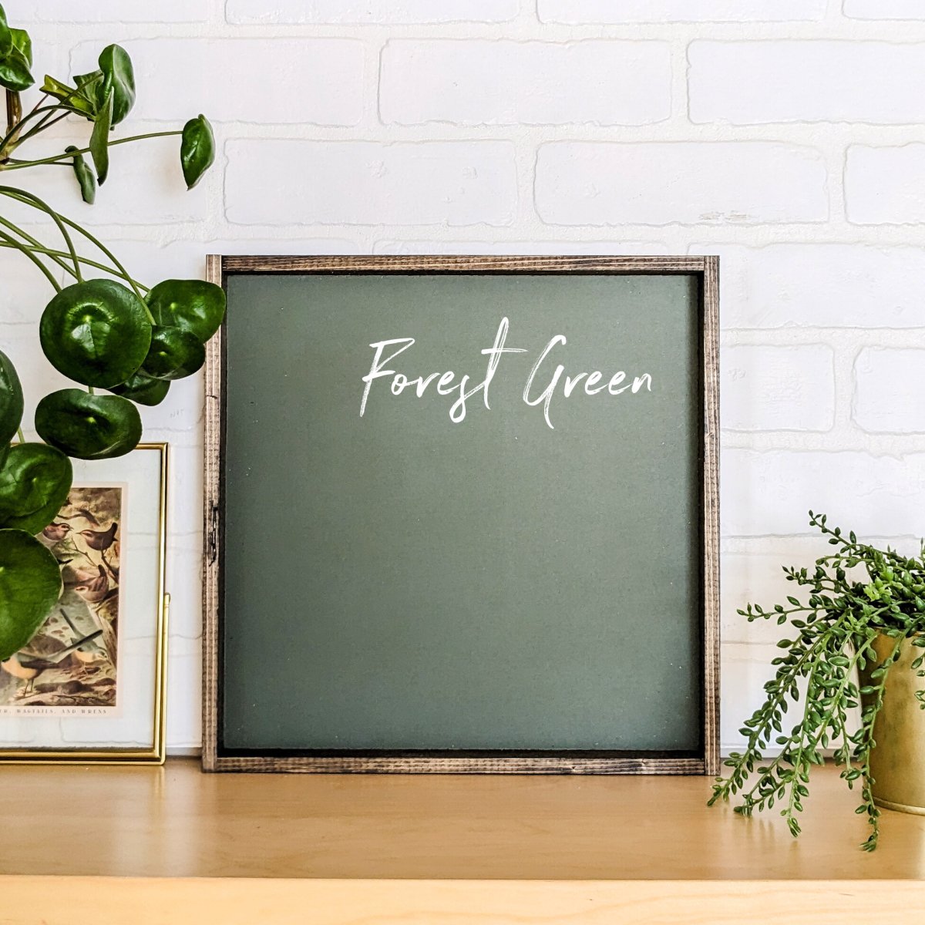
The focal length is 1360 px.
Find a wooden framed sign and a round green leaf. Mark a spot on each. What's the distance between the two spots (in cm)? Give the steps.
Wooden framed sign: at (462, 515), depth ≈ 94.9 cm
Round green leaf: at (95, 332), depth ≈ 74.0 cm
Gap in the image plane ≈ 22.7 cm
Depth gap = 94.9 - 74.0 = 20.9 cm
Distance = √(gap in the image plane² + depth gap²) = √(22.7² + 20.9²) = 30.9 cm
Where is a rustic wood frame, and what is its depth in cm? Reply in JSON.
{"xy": [480, 758], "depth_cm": 92.1}
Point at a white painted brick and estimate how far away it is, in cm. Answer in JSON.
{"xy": [519, 246], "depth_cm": 97.5}
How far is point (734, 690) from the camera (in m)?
0.966
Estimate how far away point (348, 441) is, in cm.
95.2
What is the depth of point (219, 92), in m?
0.978
